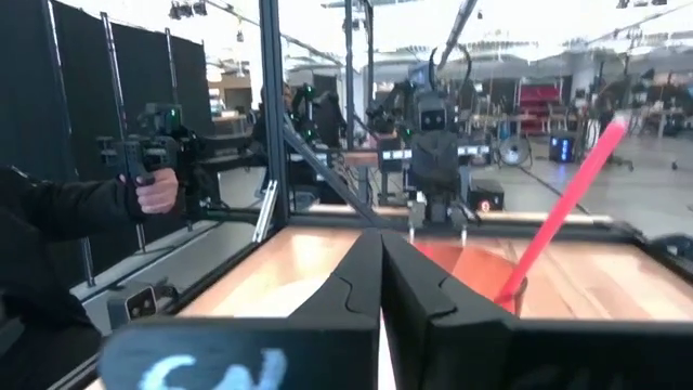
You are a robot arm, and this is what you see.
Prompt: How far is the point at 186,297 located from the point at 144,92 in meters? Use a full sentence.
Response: The distance of the point at 186,297 from the point at 144,92 is about 3.1 m.

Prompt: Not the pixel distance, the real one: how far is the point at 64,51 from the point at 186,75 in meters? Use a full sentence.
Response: The point at 64,51 and the point at 186,75 are 1.1 m apart.

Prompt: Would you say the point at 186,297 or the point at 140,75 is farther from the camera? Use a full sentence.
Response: When the point at 186,297 and the point at 140,75 are compared by camera distance, the farther is the point at 140,75.

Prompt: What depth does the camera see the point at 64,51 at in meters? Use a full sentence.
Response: The point at 64,51 sits 2.4 m from the camera.

